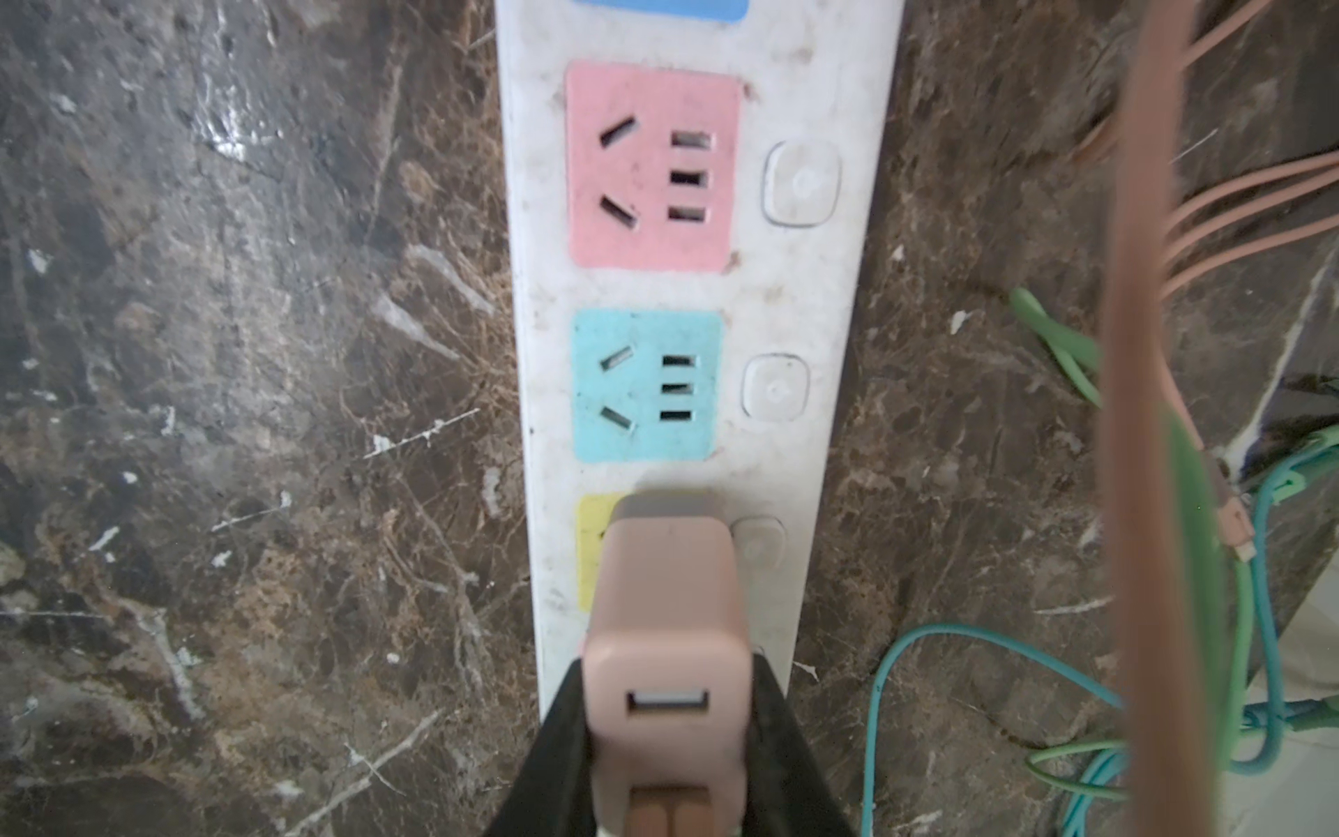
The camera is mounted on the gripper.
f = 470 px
> If a waterline drawn on the image rose steadily from its bottom edge, which of the pink plug or the light blue socket at pixel column 649, row 388 would it reach last?
The light blue socket
> If the items were numbered upward starting from the bottom of the picture, which of the pink socket at pixel column 653, row 166 or the pink plug gets the larger number?
The pink socket
> If a photographer sorted just the pink plug and the light blue socket at pixel column 649, row 388 into near and far layers, would the pink plug go in the foreground or the background?
The foreground
